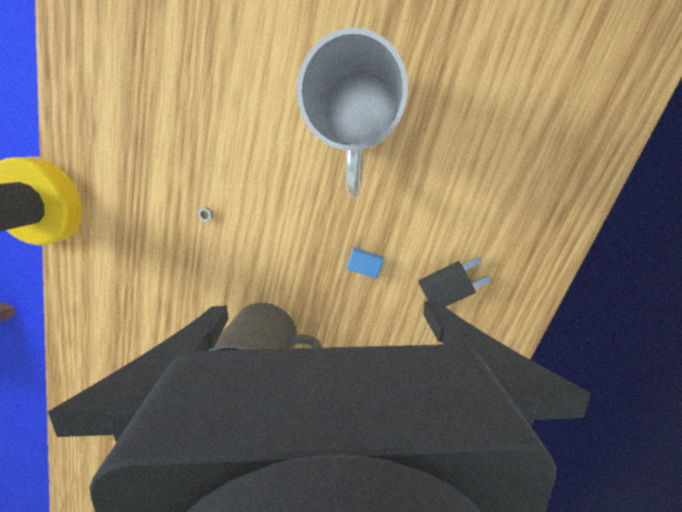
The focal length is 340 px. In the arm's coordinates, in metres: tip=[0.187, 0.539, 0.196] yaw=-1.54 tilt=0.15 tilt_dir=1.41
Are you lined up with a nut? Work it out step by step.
Nut: at (203, 216)
Going straight down, the gripper lands at: (353, 225)
Offset right in the image ≈ -0.155 m
Offset up in the image ≈ 0.007 m
Image right, in the arm's axes = (cos(yaw), sin(yaw)) = (cos(-1.54), sin(-1.54)) = (0.031, -1.000)
Image up, in the arm's axes = (-sin(yaw), cos(yaw)) = (1.000, 0.031)
Move = offset right * image right + offset up * image up = -0.155 * (0.031, -1.000) + 0.007 * (1.000, 0.031) = (0.002, 0.155) m
Target = tip + move = (0.187, 0.539) + (0.002, 0.155) = (0.189, 0.694) m
Distance to move = sqrt(0.002^2 + 0.155^2) = 0.155 m
Lined up (within 0.02 m)? 0.155 >= 0.02, so no
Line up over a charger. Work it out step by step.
Charger: at (452, 283)
Going straight down, the gripper lands at: (353, 225)
Offset right in the image ≈ 0.097 m
Offset up in the image ≈ -0.050 m
Image right, in the arm's axes = (cos(yaw), sin(yaw)) = (cos(-1.54), sin(-1.54)) = (0.031, -1.000)
Image up, in the arm's axes = (-sin(yaw), cos(yaw)) = (1.000, 0.031)
Move = offset right * image right + offset up * image up = 0.097 * (0.031, -1.000) + (-0.050) * (1.000, 0.031) = (-0.047, -0.099) m
Target = tip + move = (0.187, 0.539) + (-0.047, -0.099) = (0.140, 0.440) m
Distance to move = sqrt((-0.047)^2 + (-0.099)^2) = 0.110 m
Lined up before moving (within 0.02 m)? 0.110 >= 0.02, so no
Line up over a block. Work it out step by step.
Block: at (365, 263)
Going straight down, the gripper lands at: (353, 225)
Offset right in the image ≈ 0.012 m
Offset up in the image ≈ -0.034 m
Image right, in the arm's axes = (cos(yaw), sin(yaw)) = (cos(-1.54), sin(-1.54)) = (0.031, -1.000)
Image up, in the arm's axes = (-sin(yaw), cos(yaw)) = (1.000, 0.031)
Move = offset right * image right + offset up * image up = 0.012 * (0.031, -1.000) + (-0.034) * (1.000, 0.031) = (-0.034, -0.013) m
Target = tip + move = (0.187, 0.539) + (-0.034, -0.013) = (0.153, 0.526) m
Distance to move = sqrt((-0.034)^2 + (-0.013)^2) = 0.036 m
Lined up before moving (within 0.02 m)? 0.036 >= 0.02, so no
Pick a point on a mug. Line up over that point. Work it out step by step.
Mug: at (352, 95)
Going straight down, the gripper lands at: (353, 225)
Offset right in the image ≈ -0.001 m
Offset up in the image ≈ 0.117 m
Image right, in the arm's axes = (cos(yaw), sin(yaw)) = (cos(-1.54), sin(-1.54)) = (0.031, -1.000)
Image up, in the arm's axes = (-sin(yaw), cos(yaw)) = (1.000, 0.031)
Move = offset right * image right + offset up * image up = -0.001 * (0.031, -1.000) + 0.117 * (1.000, 0.031) = (0.117, 0.005) m
Target = tip + move = (0.187, 0.539) + (0.117, 0.005) = (0.304, 0.544) m
Distance to move = sqrt(0.117^2 + 0.005^2) = 0.117 m
Lined up before moving (within 0.02 m)? 0.117 >= 0.02, so no
